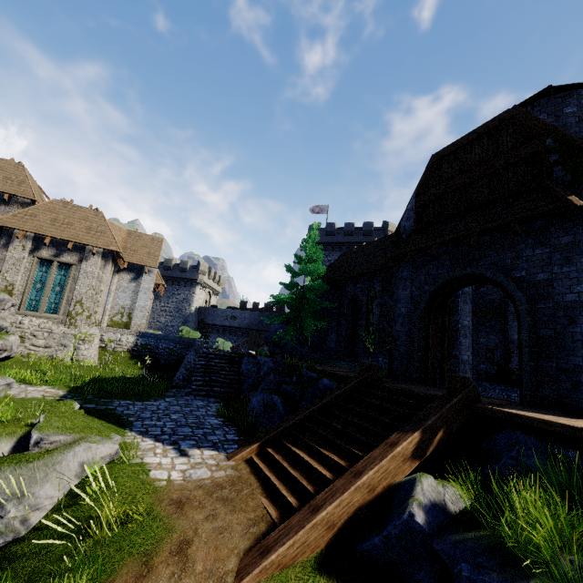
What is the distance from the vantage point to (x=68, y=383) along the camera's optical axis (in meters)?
13.1

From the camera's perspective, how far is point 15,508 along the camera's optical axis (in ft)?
15.3

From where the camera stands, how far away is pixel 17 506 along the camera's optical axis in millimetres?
4703

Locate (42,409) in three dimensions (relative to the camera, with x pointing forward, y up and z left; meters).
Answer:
(8.29, -3.35, 7.08)

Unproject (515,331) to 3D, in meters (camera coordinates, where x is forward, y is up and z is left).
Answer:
(15.26, -2.07, -11.71)

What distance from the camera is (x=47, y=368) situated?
14680 mm

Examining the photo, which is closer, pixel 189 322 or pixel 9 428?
pixel 9 428

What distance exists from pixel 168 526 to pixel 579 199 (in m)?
11.2

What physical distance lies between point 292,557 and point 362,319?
49.1ft

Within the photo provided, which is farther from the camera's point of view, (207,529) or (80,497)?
(80,497)

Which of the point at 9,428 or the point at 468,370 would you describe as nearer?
the point at 9,428

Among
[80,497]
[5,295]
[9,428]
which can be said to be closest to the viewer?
[80,497]

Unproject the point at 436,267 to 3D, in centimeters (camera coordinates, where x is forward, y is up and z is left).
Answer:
(1062, 88, -529)

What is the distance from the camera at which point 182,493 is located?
17.8 feet

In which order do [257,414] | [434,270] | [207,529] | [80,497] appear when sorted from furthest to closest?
1. [434,270]
2. [257,414]
3. [80,497]
4. [207,529]

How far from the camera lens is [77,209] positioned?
21.2m

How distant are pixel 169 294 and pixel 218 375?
33710 millimetres

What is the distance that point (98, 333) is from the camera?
20.0m

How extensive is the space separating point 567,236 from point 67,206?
2724 cm

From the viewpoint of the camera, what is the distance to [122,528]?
4.57m

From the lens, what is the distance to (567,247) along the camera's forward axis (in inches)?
286

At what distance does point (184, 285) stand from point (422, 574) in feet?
149

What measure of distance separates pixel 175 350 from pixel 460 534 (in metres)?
18.8
